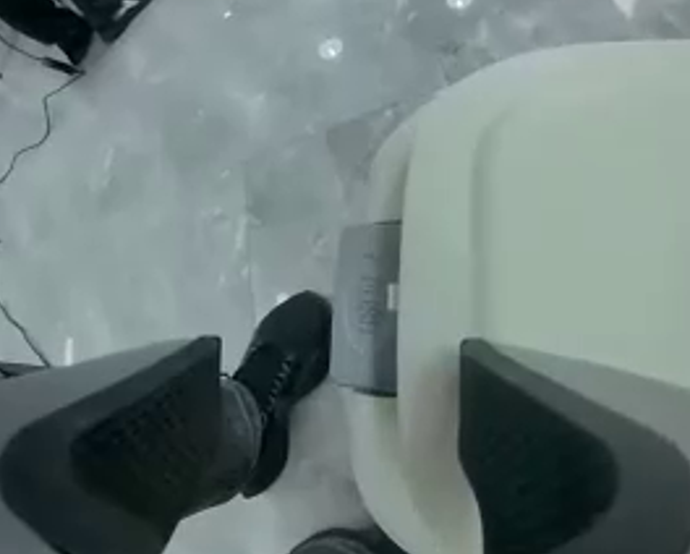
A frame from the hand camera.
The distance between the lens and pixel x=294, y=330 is 55.0 cm.
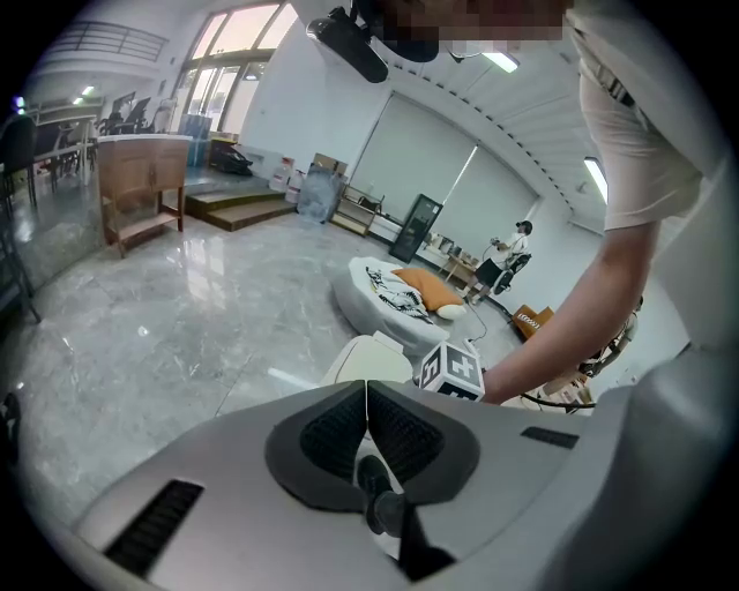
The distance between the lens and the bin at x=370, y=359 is 44.3 cm.
